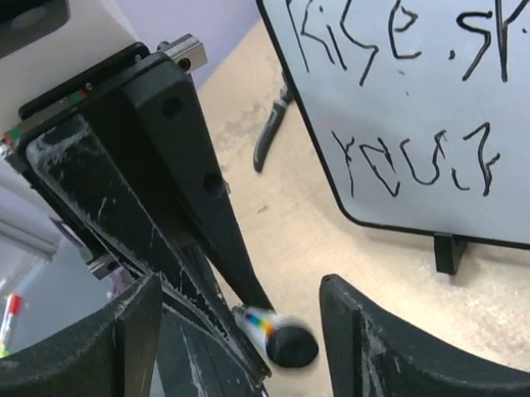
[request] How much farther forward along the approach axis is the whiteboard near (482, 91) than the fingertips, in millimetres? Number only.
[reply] 131
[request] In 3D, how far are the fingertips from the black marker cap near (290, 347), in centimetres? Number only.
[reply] 3.1
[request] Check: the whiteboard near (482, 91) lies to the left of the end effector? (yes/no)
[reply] No.
